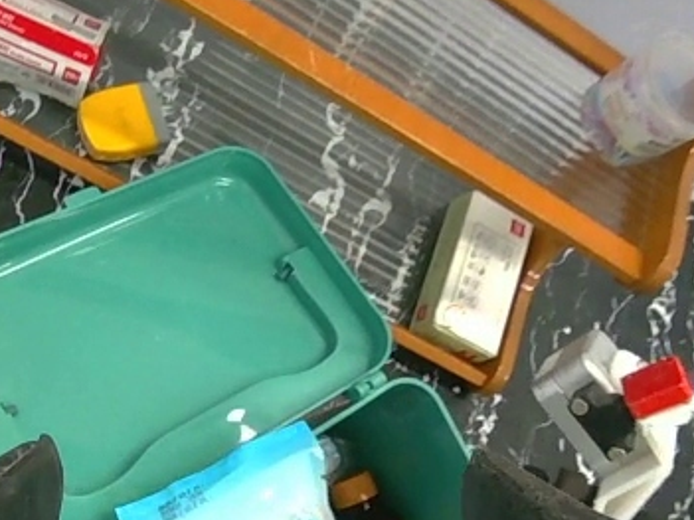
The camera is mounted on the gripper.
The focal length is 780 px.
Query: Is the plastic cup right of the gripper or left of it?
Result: right
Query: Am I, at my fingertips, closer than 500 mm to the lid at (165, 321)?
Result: yes
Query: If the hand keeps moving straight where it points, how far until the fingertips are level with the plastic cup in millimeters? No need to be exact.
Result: ~303 mm
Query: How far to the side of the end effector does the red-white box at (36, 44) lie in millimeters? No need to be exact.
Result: left: 140 mm
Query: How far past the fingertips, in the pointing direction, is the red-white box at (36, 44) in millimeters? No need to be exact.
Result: ~367 mm
